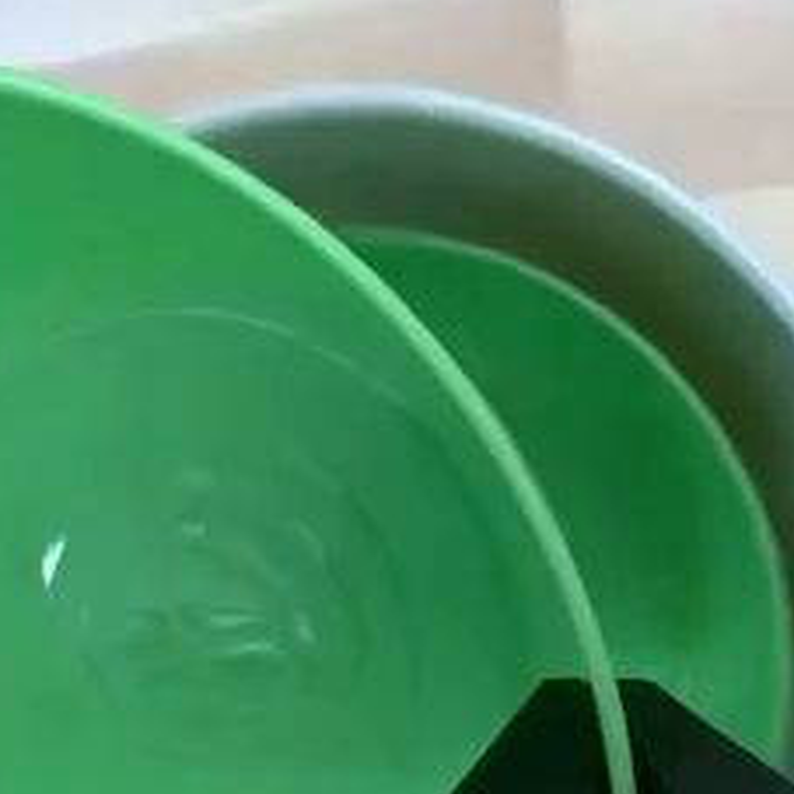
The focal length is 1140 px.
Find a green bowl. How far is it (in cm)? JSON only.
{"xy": [631, 456], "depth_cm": 15.4}
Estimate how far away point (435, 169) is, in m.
0.143
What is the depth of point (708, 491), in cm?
14.9
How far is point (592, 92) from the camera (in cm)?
20.5
